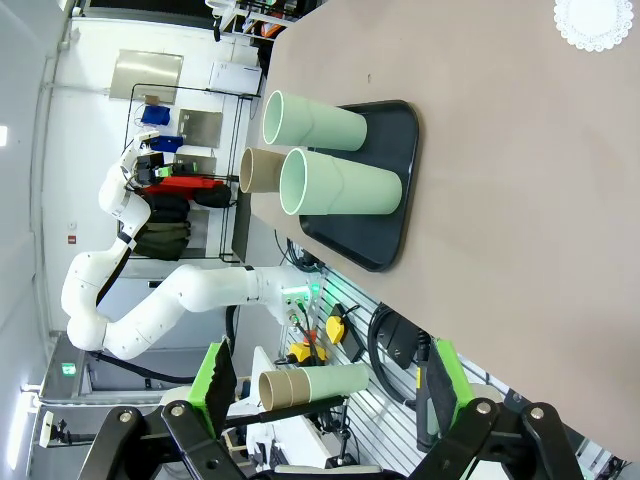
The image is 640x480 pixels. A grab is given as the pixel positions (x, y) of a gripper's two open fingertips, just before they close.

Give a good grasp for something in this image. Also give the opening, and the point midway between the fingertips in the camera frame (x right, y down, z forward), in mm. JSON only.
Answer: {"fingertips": [[320, 218], [326, 148]], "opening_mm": 90, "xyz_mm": [0, -89, 450]}

